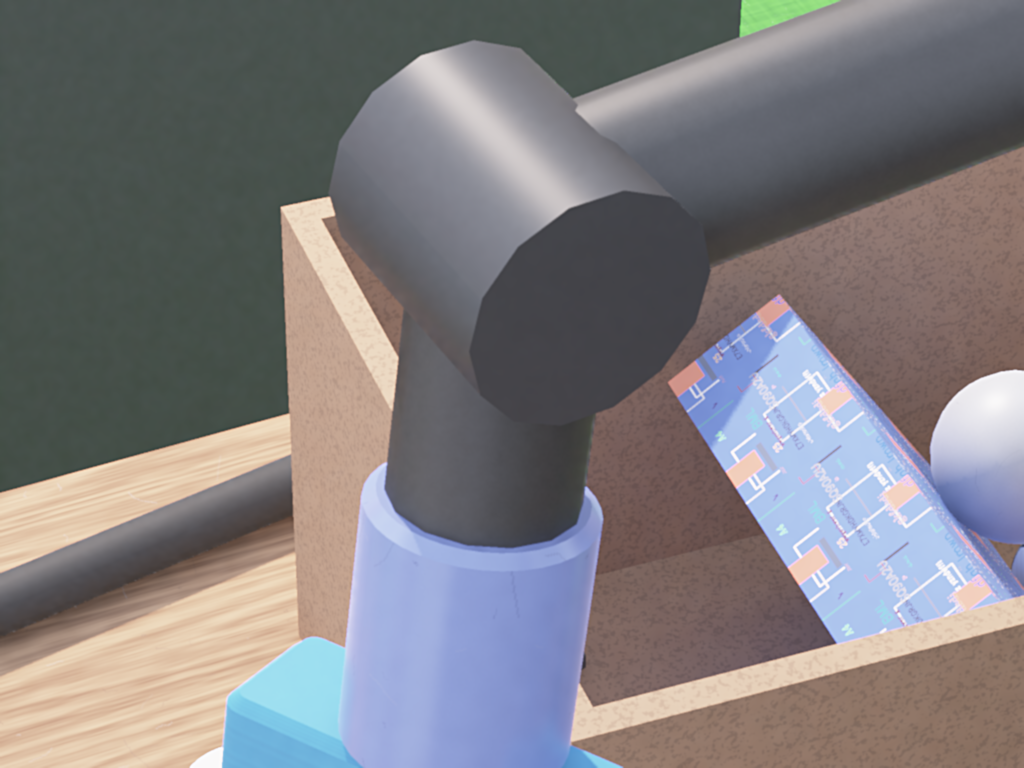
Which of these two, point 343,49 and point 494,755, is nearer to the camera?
point 494,755

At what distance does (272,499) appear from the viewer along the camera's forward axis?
1447 mm

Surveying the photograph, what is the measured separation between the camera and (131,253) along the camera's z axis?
6.217 feet

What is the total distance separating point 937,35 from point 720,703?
34.7cm

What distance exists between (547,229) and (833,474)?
550mm

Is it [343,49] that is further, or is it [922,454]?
[343,49]

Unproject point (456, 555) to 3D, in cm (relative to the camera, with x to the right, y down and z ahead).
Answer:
(-1.3, 3.9, 77.9)

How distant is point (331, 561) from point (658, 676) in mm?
155

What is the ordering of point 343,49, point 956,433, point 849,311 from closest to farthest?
point 956,433 < point 849,311 < point 343,49

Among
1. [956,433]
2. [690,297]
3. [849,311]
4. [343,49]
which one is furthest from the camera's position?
[343,49]

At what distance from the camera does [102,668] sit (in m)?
1.394

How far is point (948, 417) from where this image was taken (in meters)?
1.295

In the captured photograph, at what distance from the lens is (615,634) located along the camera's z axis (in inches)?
55.44

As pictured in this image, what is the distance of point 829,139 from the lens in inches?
30.14

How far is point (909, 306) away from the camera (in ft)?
4.614

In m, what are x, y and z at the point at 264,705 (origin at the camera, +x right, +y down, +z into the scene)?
(-0.061, 0.080, 0.840)

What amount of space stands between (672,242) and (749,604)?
69.1cm

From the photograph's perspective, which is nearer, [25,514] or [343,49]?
[25,514]

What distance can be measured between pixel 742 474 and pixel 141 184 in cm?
67.0

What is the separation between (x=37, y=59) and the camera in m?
1.792

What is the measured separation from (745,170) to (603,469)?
0.646 metres

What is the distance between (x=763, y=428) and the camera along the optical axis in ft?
4.235

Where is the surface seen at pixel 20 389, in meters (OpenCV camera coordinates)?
(-0.279, 0.003, 1.919)
